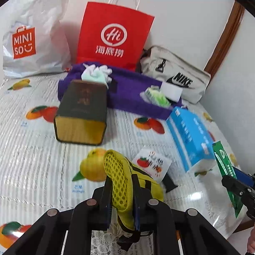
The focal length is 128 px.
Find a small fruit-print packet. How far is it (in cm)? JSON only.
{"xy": [152, 164], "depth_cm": 22.6}
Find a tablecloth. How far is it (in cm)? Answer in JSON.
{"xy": [18, 146], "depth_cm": 17.5}
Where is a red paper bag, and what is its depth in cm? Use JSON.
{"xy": [113, 35], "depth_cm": 30.7}
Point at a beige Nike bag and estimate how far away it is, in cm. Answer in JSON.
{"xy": [177, 73], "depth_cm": 42.6}
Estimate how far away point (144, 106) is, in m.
0.302
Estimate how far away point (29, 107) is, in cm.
23.2
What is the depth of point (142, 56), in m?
0.459
